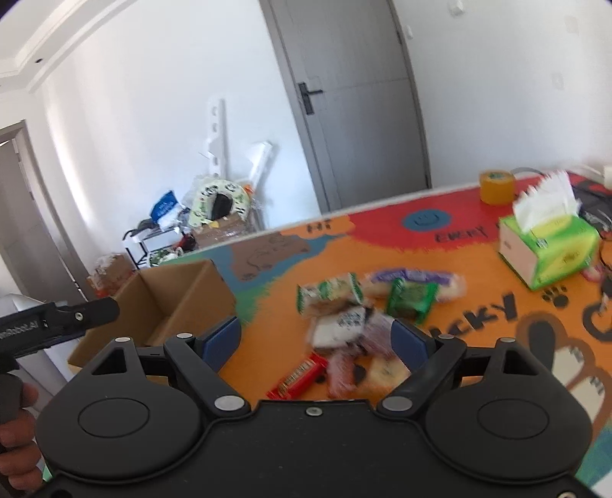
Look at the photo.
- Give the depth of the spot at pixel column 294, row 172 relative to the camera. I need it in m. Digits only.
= 1.97
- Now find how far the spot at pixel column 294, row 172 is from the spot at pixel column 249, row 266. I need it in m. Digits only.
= 1.55
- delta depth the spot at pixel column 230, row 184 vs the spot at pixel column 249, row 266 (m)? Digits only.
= 1.14
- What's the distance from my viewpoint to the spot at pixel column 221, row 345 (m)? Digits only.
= 0.11
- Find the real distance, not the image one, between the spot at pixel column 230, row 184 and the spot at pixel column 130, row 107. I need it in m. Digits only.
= 1.13
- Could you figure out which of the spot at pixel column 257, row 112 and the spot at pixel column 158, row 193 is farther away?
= spot at pixel column 158, row 193
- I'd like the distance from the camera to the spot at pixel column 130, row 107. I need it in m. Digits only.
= 1.65
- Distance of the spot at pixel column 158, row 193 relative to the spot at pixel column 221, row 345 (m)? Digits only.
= 2.31
